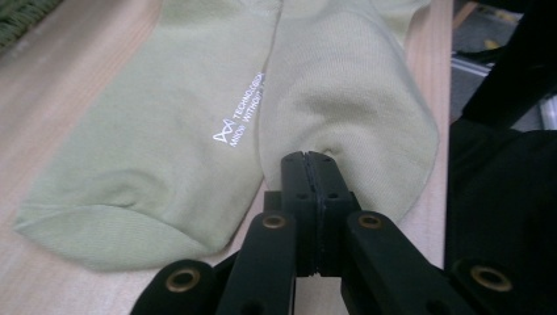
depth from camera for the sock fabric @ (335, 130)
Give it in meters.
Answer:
0.101 m
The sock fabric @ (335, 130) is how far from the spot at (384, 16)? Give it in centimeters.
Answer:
10.2 cm
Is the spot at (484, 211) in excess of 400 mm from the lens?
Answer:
no
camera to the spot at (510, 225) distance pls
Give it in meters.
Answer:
0.161 m
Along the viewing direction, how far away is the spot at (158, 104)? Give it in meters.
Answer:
0.123 m
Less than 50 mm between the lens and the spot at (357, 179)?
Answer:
no
